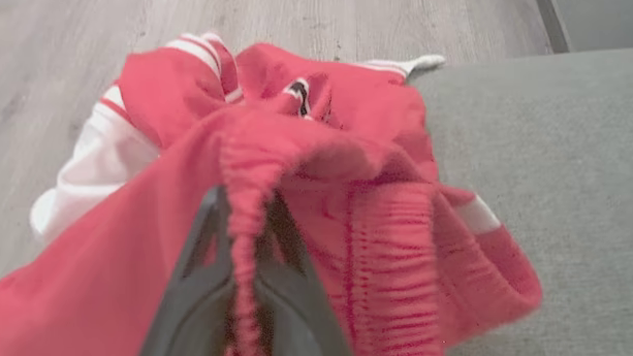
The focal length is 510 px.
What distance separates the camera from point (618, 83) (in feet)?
1.01

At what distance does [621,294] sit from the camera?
0.747ft

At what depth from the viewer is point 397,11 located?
91.6 centimetres

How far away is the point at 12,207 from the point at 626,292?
2.738 feet

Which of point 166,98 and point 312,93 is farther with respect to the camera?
point 312,93

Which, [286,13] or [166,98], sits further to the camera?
[286,13]

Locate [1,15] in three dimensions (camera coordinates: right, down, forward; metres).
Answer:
(-0.747, -0.388, 1.089)

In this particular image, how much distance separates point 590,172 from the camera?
26.7 cm

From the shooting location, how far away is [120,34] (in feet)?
3.24

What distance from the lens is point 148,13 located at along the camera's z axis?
1.01 metres

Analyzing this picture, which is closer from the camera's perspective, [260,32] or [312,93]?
[312,93]

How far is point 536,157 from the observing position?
0.911ft

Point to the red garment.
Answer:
[64, 354]

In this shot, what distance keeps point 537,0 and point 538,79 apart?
0.63 metres

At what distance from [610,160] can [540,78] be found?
74 mm

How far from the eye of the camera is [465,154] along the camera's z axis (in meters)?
0.28

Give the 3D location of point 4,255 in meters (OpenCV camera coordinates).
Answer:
(-0.485, 0.123, 0.728)

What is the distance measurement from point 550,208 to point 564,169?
27 mm
